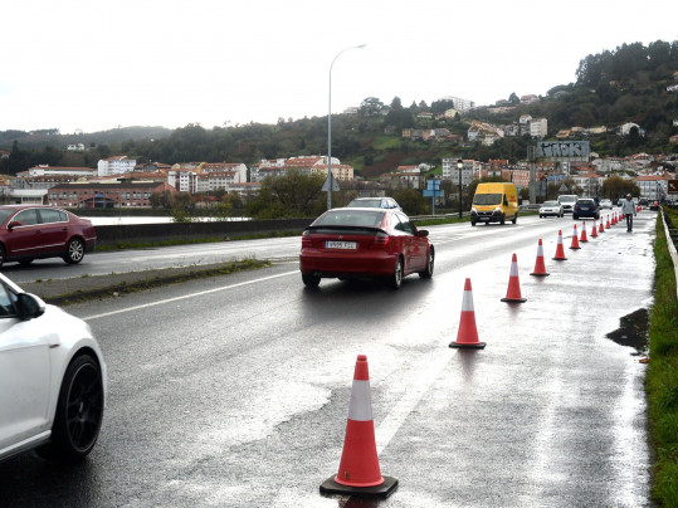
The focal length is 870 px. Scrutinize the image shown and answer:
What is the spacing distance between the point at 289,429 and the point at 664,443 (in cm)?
249

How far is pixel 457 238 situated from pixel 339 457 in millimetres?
29463

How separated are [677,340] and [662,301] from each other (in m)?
3.89

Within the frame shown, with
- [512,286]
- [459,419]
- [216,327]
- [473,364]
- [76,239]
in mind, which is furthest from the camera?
[76,239]

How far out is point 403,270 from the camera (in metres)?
15.5

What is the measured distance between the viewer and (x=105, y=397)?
5531 mm

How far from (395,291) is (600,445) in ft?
30.8

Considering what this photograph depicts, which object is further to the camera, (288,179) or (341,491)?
(288,179)

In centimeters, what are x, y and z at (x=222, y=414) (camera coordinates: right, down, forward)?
(-87, 119, 648)

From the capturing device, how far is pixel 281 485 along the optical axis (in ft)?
16.1

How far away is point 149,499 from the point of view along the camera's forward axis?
461 cm

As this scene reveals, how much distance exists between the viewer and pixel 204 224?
3401 cm

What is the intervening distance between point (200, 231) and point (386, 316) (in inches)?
901

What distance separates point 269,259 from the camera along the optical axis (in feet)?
70.4

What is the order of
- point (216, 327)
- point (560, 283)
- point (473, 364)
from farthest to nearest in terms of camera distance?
point (560, 283)
point (216, 327)
point (473, 364)

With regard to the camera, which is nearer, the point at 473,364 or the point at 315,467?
the point at 315,467

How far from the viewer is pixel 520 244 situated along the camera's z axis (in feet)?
97.2

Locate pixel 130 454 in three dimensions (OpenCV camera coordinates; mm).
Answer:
(-1300, 1249, 5445)

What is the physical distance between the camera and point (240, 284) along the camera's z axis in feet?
51.4

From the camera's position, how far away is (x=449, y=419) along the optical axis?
652cm

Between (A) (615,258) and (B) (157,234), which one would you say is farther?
(B) (157,234)

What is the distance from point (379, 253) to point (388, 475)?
32.0 feet

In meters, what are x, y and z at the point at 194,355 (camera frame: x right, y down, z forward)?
(-1.46, 1.02, 8.84)
